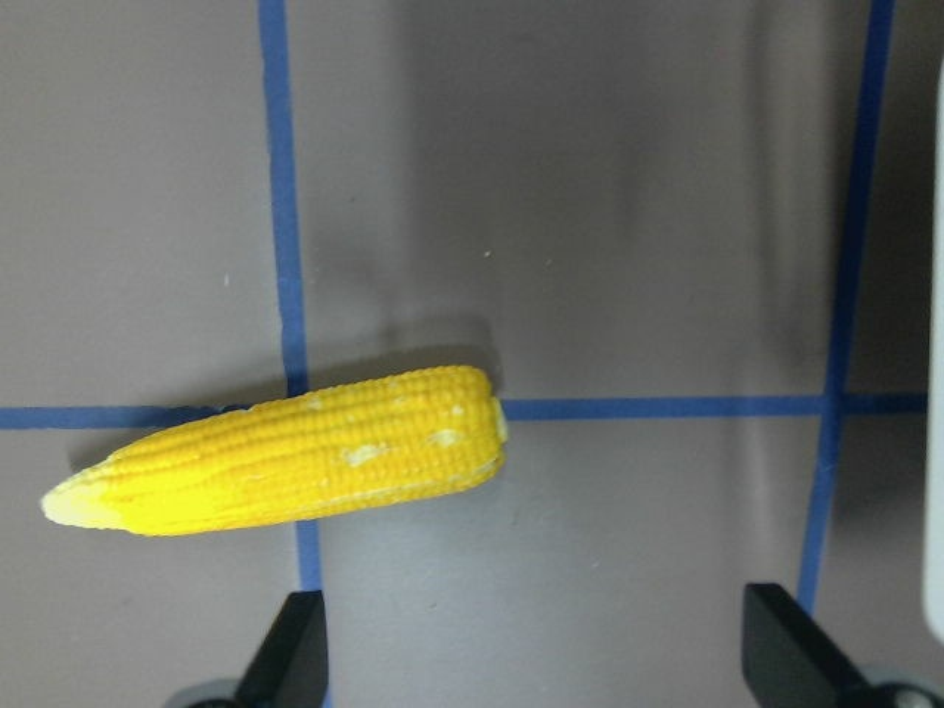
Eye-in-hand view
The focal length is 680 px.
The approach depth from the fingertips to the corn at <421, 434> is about 9.8 cm.
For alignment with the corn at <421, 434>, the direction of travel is left.
